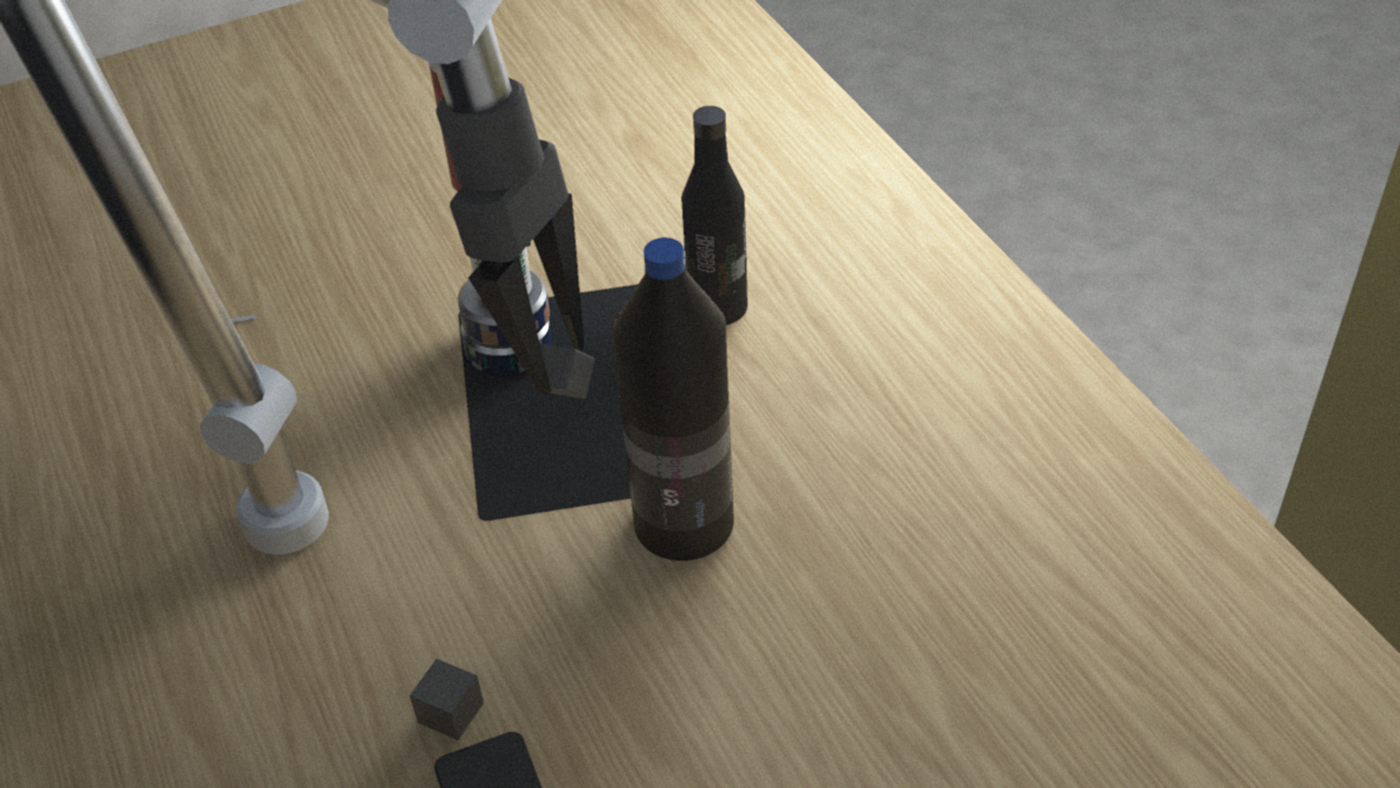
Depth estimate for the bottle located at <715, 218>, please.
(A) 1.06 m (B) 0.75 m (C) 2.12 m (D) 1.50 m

(D)

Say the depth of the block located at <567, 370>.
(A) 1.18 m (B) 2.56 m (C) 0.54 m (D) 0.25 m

(A)

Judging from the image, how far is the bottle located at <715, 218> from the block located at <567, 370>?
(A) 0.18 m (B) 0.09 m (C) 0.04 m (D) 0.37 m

(D)

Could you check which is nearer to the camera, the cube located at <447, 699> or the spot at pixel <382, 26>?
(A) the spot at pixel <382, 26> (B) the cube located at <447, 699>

(B)

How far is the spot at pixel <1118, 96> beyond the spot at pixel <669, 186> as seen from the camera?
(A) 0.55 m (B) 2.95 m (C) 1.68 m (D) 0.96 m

(C)

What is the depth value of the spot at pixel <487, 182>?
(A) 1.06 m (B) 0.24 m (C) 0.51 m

(A)

